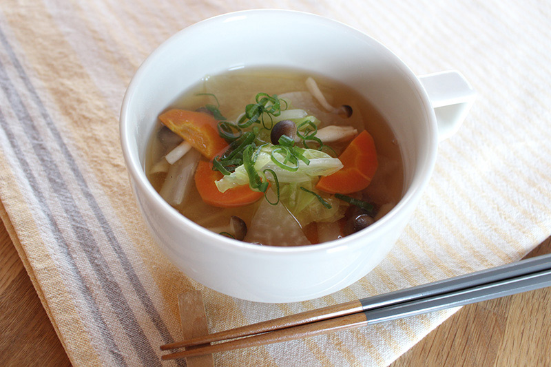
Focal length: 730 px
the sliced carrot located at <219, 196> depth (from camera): 284 mm.
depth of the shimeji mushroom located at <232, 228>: 277 mm.
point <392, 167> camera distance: 294 mm.
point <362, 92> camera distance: 317 mm.
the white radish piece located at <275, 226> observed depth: 274 mm.
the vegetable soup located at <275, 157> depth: 279 mm.
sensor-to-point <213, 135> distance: 306 mm.
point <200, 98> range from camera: 318 mm.
